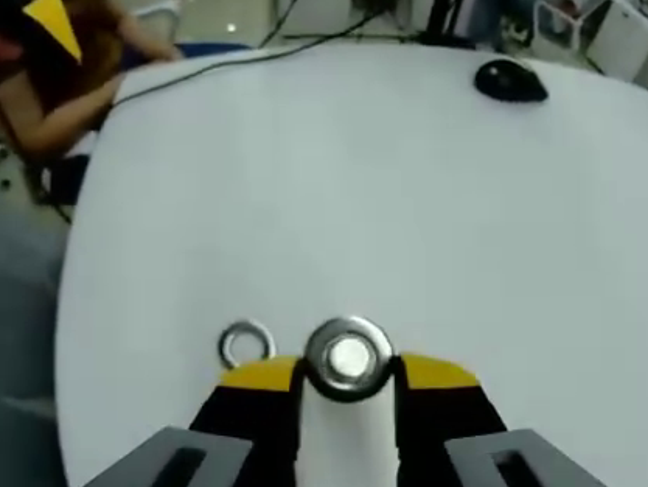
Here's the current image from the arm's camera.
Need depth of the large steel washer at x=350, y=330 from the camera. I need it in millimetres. 135 millimetres
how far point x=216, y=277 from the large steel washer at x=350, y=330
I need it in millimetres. 113 millimetres
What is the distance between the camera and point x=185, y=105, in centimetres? 29.1 centimetres
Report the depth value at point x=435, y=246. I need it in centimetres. 22.8 centimetres
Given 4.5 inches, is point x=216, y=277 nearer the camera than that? No
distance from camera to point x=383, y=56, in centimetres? 34.1 centimetres
